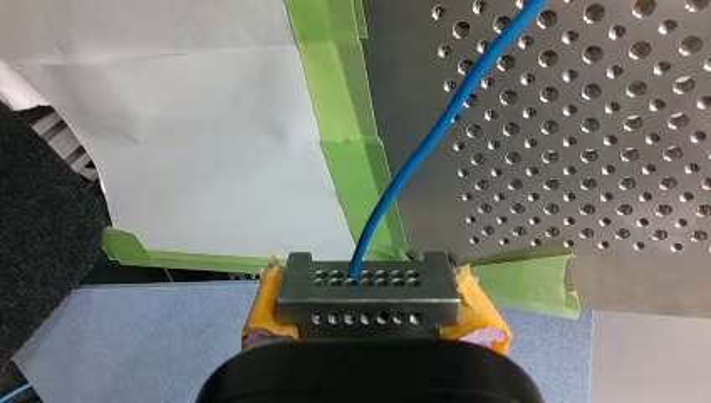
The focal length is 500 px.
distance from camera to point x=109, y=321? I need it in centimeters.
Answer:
About 53.6 cm.
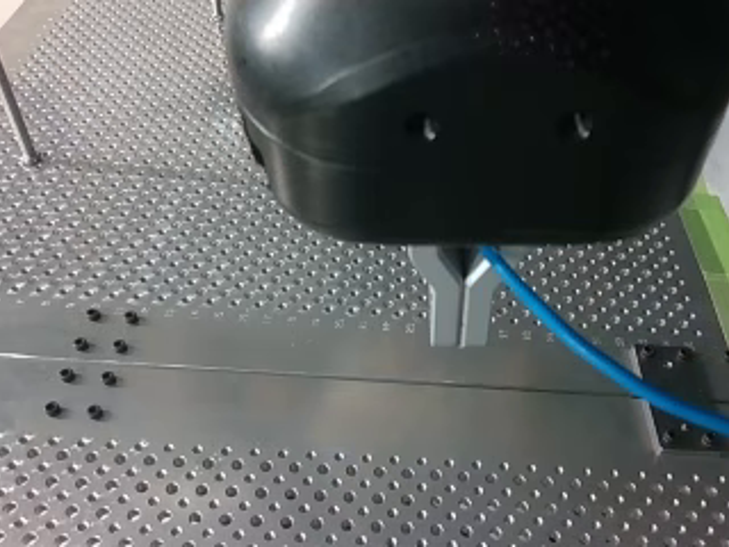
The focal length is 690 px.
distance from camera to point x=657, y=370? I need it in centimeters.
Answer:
About 55.3 cm.
